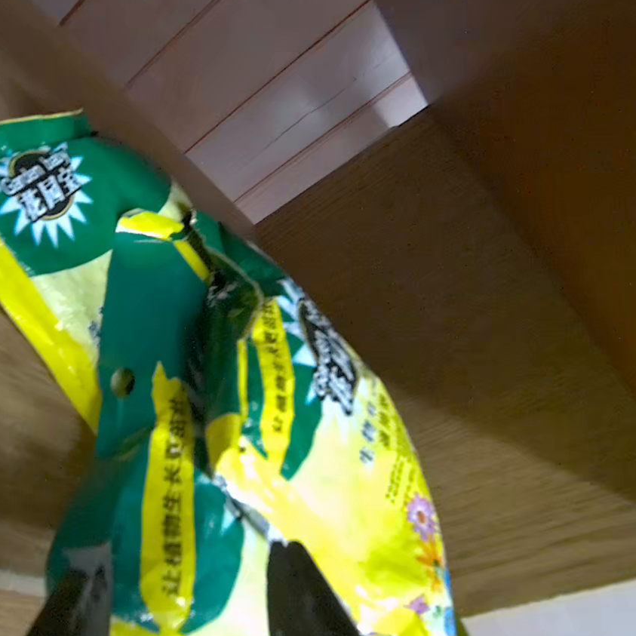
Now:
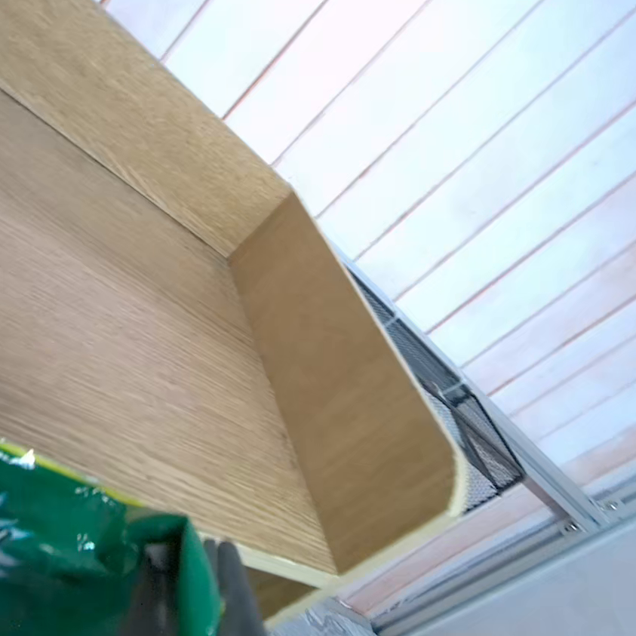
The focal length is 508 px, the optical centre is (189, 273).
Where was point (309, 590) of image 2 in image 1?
out of view
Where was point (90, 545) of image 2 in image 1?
moved
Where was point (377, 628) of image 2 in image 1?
hidden
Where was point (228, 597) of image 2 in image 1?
on the gripper
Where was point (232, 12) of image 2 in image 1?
out of view
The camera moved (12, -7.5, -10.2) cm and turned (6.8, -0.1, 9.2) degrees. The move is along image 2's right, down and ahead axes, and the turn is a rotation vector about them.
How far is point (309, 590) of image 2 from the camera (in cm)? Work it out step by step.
In image 1: out of view, so can't triangulate
Estimated depth ≈ 25.7 cm
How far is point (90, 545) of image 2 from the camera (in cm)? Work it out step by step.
In image 1: it moved, so can't triangulate
Estimated depth ≈ 8.7 cm
